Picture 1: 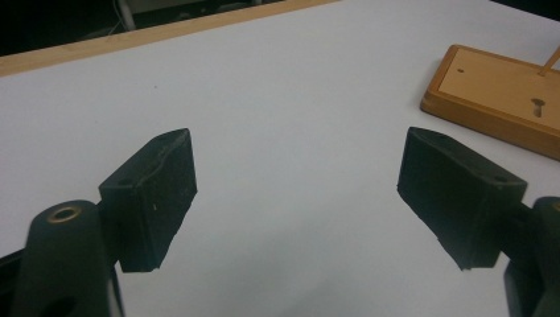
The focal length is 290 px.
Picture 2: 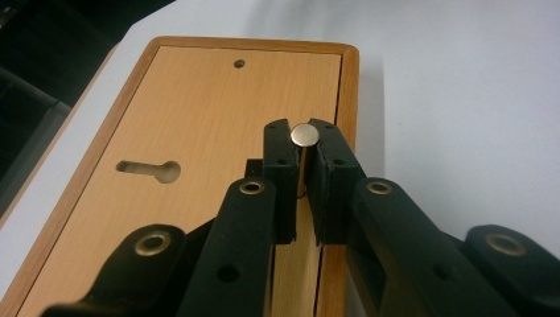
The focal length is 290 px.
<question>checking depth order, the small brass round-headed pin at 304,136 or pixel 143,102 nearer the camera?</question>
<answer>the small brass round-headed pin at 304,136</answer>
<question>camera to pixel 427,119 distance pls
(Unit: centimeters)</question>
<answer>13.4 centimeters</answer>
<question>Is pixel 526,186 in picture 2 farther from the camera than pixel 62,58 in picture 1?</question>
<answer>no</answer>
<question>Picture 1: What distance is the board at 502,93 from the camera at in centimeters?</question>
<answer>26.3 centimeters</answer>
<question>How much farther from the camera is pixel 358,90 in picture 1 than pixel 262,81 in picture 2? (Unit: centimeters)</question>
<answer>14.4 centimeters</answer>
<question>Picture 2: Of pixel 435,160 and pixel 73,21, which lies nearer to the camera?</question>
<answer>pixel 435,160</answer>
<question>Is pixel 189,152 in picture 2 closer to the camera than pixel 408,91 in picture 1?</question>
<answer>yes</answer>
